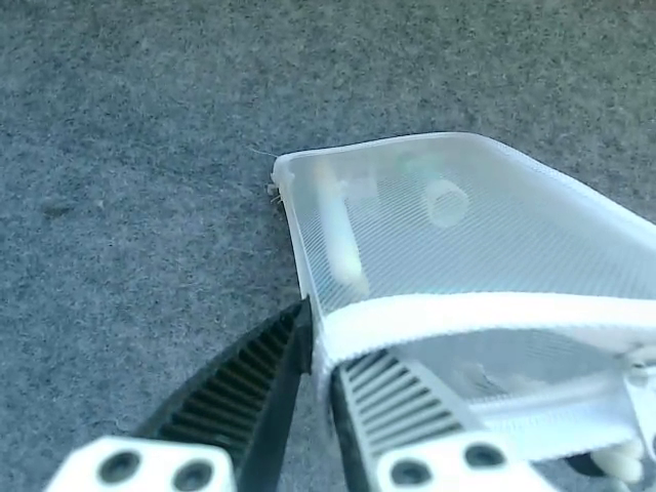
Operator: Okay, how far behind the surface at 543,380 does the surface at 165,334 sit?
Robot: 15.7 cm
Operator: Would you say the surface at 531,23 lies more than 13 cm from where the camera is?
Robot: yes
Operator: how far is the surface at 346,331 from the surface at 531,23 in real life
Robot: 30.4 cm
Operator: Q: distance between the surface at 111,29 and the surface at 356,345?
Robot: 29.8 cm
